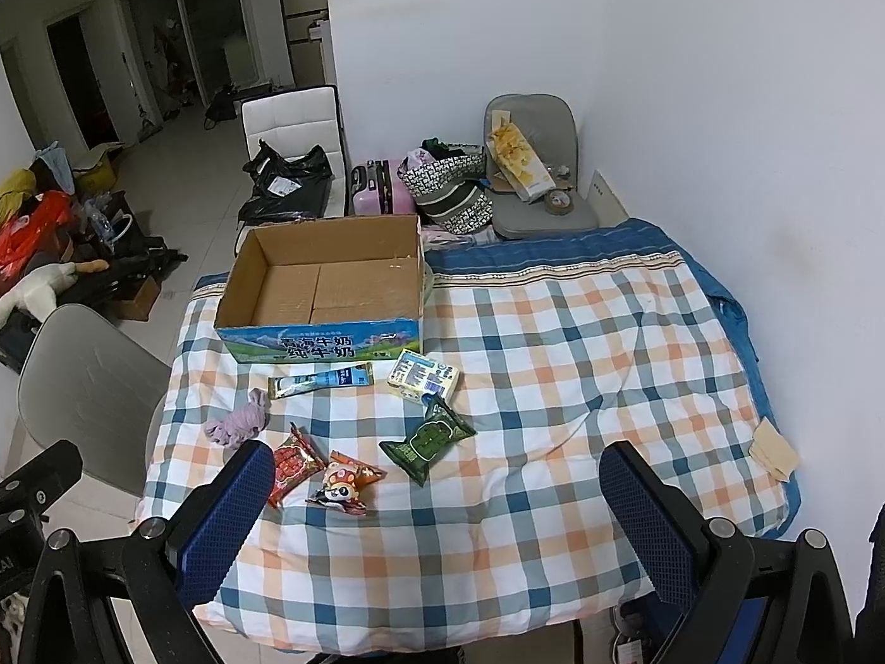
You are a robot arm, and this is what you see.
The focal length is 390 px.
Q: In the real world, how wide is the pale yellow carton at (425, 378)? In millimeters, please.
A: 66
Q: Need the pale yellow carton at (425, 378)'s length. In millimeters, please.
A: 99
Q: Please give distance of the pink suitcase at (377, 187) from the green packet at (429, 440). In millimeters, please.
A: 1112
Q: How far from the pale yellow carton at (425, 378) is the long blue-white tube pack at (322, 380)? In millimeters, please.
A: 171
Q: Can you tell me whether the green packet at (429, 440) or the checked cloth at (567, 383) is closer to the camera?
A: green packet
Q: What's the camera's distance to the red snack packet at (293, 467)? In millimeters, please.
A: 508
Q: Estimate, in the real 3D scene, the distance from the empty cardboard box at (327, 288) to the panda packet at (346, 482). In millimeters, please.
A: 399
